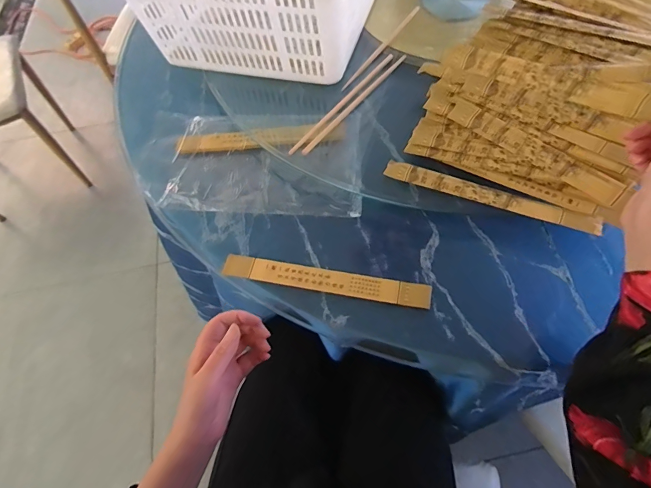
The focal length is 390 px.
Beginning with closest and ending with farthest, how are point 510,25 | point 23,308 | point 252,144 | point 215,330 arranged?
point 215,330 < point 510,25 < point 252,144 < point 23,308

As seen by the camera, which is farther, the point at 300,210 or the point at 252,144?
the point at 252,144

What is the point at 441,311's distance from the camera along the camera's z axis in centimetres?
45.7

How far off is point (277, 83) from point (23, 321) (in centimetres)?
120.5

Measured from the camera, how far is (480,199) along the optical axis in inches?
18.76

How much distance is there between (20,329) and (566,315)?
150.5cm

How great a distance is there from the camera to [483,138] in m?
0.494

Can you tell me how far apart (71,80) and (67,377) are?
1351mm

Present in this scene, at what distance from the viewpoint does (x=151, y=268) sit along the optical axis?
1.333 metres

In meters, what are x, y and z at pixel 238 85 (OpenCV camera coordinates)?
(-0.145, -0.264, 0.645)

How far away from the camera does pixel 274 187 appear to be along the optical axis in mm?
558

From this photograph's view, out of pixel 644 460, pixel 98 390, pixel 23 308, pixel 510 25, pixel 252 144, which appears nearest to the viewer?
pixel 644 460

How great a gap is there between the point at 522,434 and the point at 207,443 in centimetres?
85.6

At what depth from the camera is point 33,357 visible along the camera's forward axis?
47.23 inches

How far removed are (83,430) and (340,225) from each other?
104.9 cm

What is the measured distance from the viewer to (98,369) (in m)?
1.169

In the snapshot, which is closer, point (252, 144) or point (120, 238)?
point (252, 144)

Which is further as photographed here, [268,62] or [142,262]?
[142,262]

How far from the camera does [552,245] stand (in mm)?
481

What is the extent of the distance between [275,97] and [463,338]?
0.470m

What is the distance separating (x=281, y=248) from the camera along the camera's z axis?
20.38 inches

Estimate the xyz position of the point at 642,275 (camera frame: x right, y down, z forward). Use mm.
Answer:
(264, 26, 324)

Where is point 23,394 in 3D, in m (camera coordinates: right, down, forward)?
(-0.890, 0.442, 1.148)
